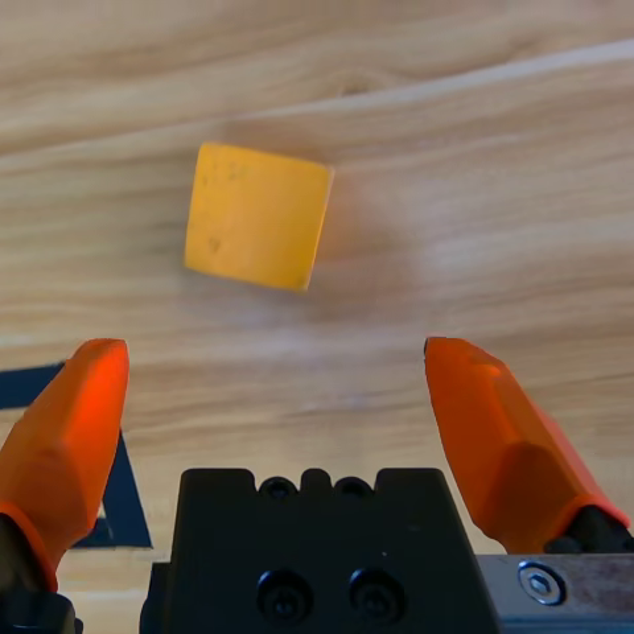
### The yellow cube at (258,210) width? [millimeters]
39 mm.

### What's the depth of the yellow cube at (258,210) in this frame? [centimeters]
15.4 cm.

